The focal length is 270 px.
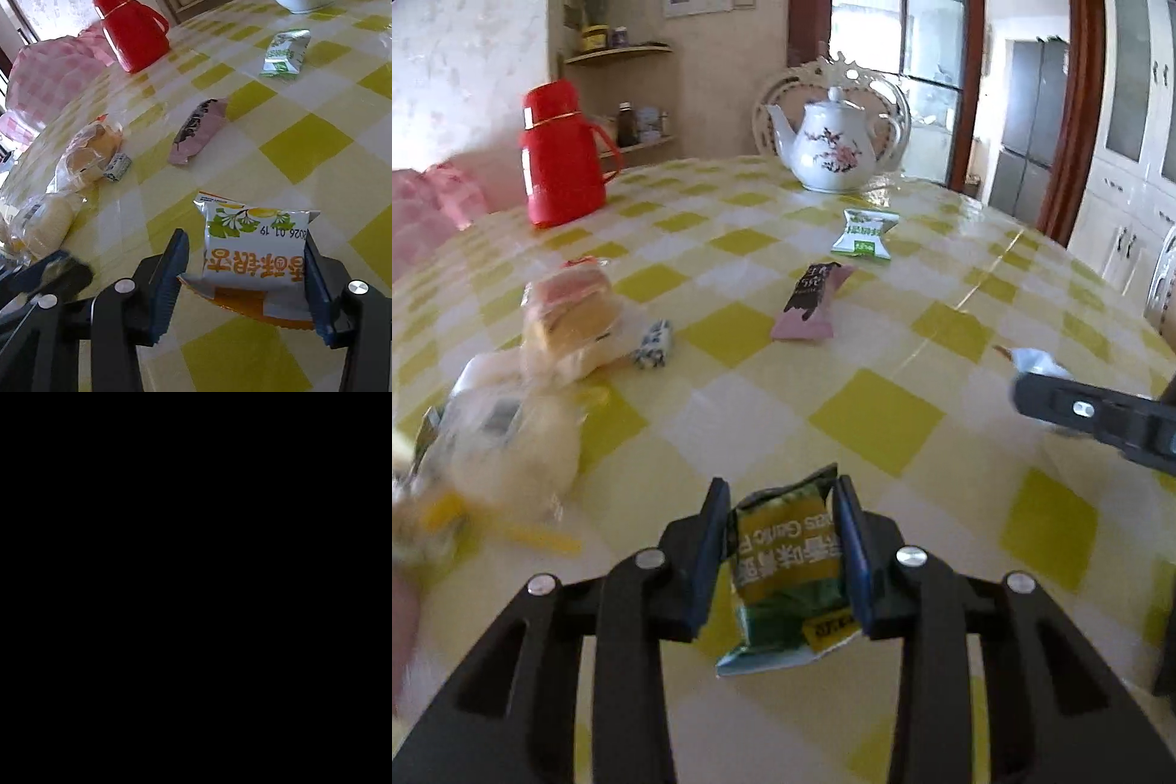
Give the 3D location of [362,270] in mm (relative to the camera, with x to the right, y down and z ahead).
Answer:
(82, 40, 112)

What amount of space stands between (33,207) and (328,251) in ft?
0.974

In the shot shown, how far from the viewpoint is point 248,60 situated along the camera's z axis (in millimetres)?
330

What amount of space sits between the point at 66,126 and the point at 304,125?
0.655 meters

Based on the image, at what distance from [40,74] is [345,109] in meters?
1.370

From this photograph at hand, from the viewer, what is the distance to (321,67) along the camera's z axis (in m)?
0.236

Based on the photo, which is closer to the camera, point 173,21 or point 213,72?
point 213,72

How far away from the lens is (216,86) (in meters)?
0.324

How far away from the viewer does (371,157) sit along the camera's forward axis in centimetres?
14.6

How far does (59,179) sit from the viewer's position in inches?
12.54

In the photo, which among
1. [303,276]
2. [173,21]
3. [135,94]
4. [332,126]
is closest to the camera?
[303,276]

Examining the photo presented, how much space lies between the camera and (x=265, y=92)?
257mm

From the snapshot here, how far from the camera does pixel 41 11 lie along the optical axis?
1187mm

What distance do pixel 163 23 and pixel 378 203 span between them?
64.2 centimetres

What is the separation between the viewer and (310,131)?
0.624ft

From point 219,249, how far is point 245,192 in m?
0.090

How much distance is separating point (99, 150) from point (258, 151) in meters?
0.195

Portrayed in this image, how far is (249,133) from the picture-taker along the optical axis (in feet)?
0.752

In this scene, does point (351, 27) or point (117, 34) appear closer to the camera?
point (351, 27)

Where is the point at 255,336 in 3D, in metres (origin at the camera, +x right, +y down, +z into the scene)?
(0.028, 0.074, 0.124)

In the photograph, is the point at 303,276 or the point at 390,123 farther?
the point at 390,123

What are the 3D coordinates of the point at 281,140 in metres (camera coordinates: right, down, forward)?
(0.068, -0.044, 0.200)

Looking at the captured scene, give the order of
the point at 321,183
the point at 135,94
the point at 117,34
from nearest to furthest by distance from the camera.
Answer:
the point at 321,183, the point at 135,94, the point at 117,34
